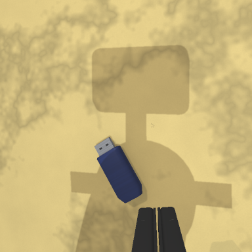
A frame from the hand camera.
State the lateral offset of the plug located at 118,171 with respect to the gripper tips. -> left by 2.6 cm
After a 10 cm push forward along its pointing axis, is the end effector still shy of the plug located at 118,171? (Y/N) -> N
